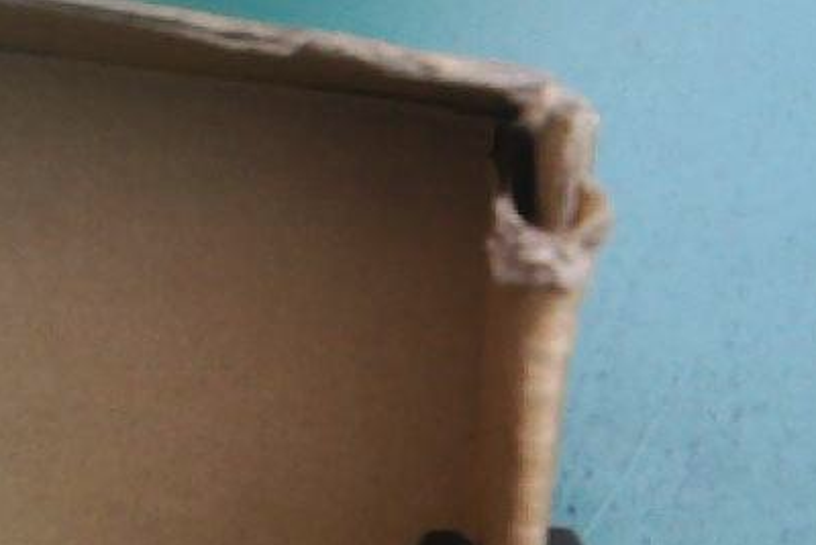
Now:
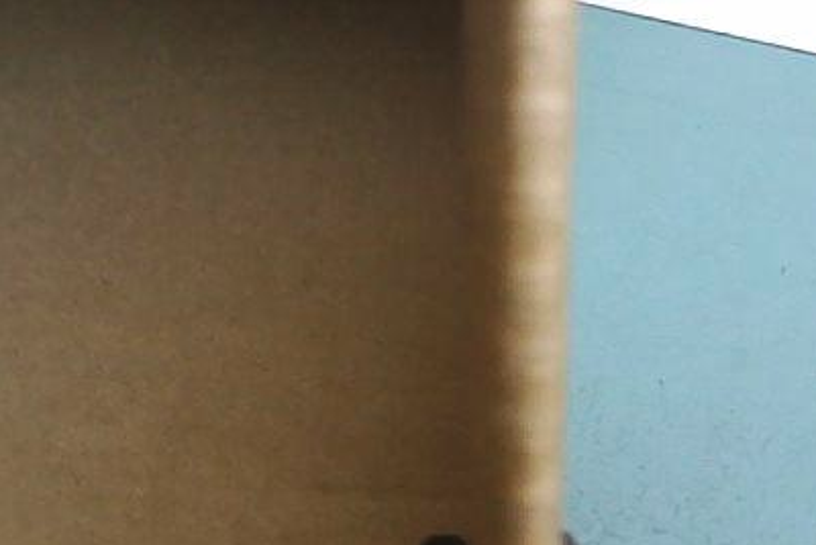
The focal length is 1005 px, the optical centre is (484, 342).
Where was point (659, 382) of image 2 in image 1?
out of view
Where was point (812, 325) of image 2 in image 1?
out of view
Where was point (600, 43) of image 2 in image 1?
out of view
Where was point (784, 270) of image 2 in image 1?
out of view
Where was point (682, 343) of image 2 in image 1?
out of view
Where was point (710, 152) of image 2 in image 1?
out of view
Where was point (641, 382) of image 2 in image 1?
out of view
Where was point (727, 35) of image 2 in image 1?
out of view
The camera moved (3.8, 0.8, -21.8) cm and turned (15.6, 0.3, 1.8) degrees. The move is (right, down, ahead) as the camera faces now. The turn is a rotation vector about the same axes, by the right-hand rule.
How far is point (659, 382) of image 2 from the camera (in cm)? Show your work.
Match in image 1: out of view, so can't triangulate
Depth: about 47.0 cm
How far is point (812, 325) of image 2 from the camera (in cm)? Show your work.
Match in image 1: out of view, so can't triangulate
Depth: about 48.5 cm
